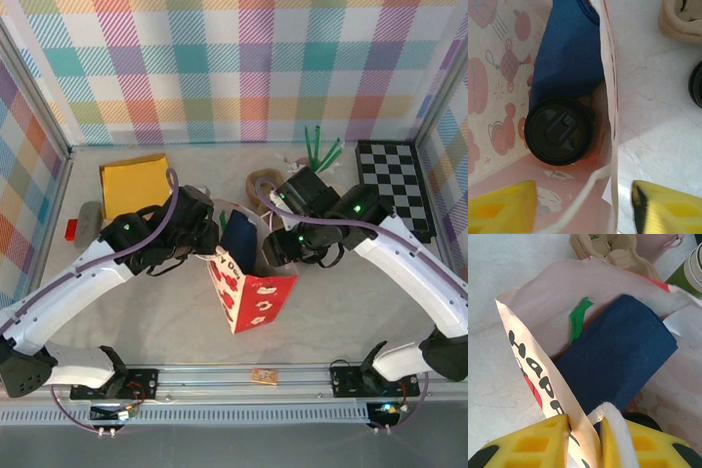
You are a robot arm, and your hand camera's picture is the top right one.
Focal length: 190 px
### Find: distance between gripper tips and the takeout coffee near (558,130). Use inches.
5.7 in

